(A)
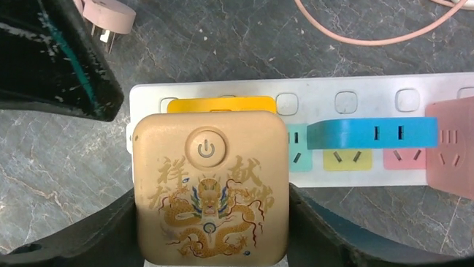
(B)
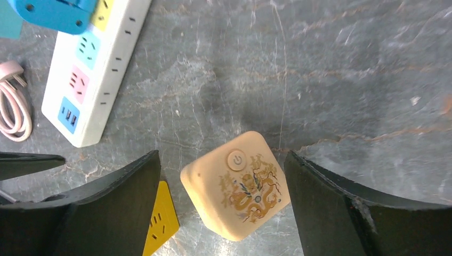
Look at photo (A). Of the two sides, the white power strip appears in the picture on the right.
